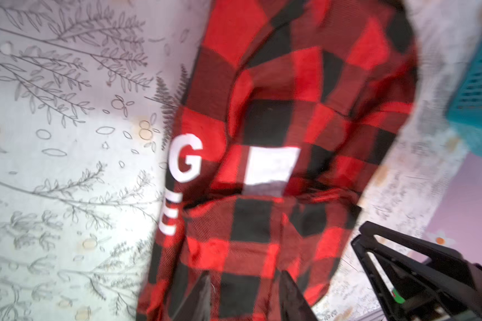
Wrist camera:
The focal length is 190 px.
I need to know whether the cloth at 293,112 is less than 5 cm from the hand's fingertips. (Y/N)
N.
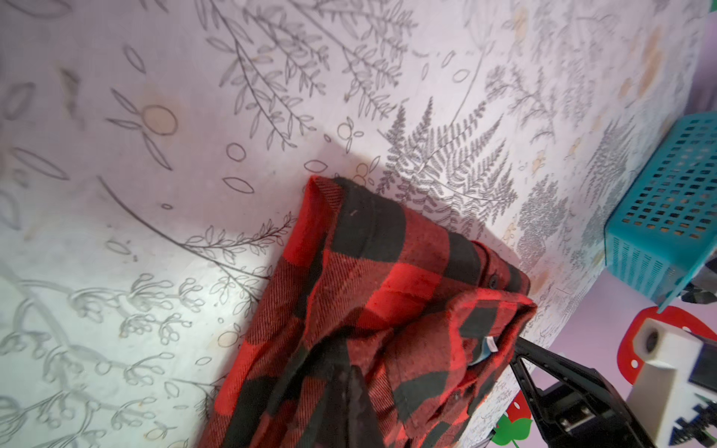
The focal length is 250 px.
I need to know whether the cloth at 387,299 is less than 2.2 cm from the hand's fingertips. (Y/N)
N.
